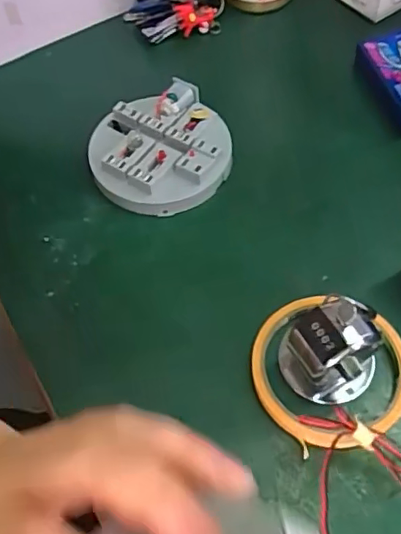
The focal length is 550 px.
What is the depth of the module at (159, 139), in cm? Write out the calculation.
Edge pixels: (87, 147), (232, 147)
Actual size ≈ 10.6 cm
Apparent size = 232 - 87 = 145 px
Distance from the camera = focal length · actual size / apparent size = 550 · 10.6 / 145 = 40.2 cm
